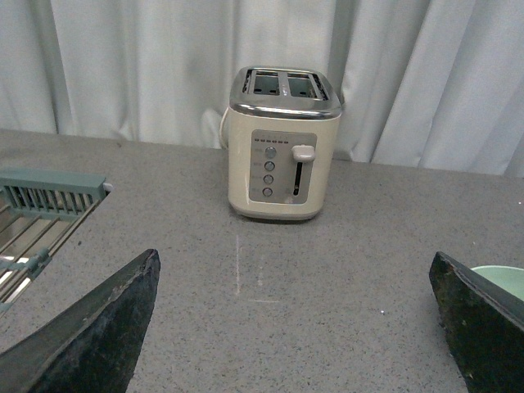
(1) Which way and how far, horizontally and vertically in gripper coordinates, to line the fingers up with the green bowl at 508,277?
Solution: You'd move 10.7 in to the right and 7.6 in down.
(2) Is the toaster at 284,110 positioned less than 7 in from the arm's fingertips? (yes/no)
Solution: no
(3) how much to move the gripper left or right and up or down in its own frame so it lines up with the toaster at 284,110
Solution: The alignment correction needed for the toaster at 284,110 in the gripper's own frame is 0.7 in to the right and 1.6 in down.
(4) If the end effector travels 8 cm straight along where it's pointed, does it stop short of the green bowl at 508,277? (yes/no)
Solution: yes
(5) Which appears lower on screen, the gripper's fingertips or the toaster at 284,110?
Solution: The gripper's fingertips are lower in the image.
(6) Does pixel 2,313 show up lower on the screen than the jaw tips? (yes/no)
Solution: Yes.
